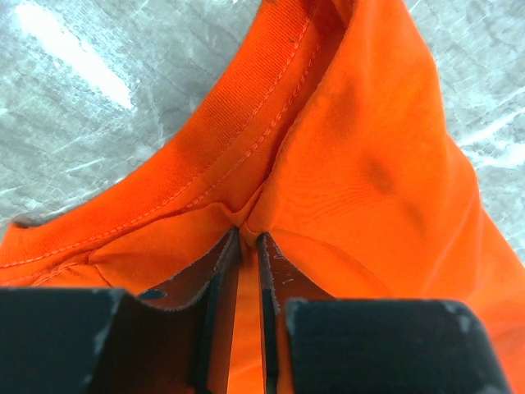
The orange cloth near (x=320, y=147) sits 5 centimeters from the gripper's fingertips.
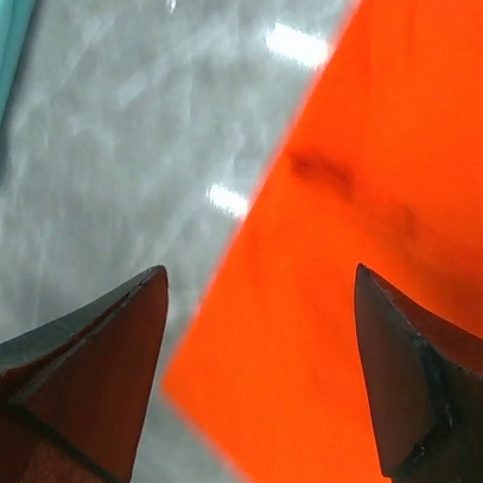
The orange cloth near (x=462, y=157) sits 10 centimeters from the gripper's fingertips.
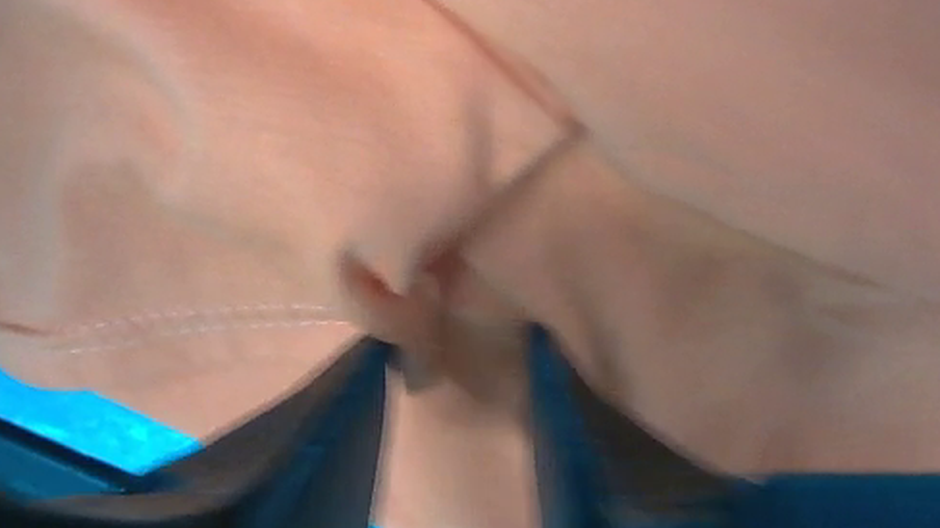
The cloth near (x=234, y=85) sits 6 centimeters from the gripper's fingertips.
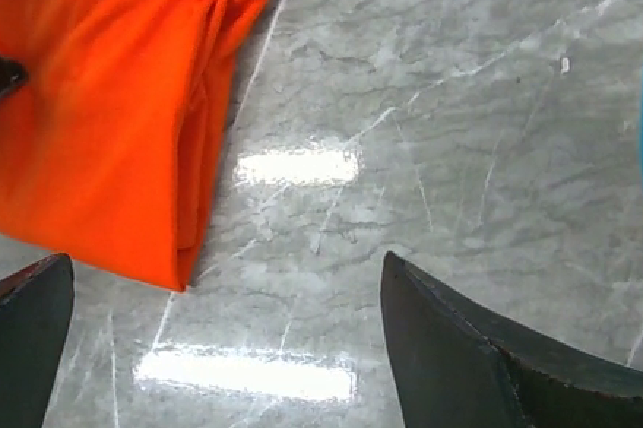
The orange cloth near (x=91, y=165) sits 22 centimeters from the gripper's fingertips.
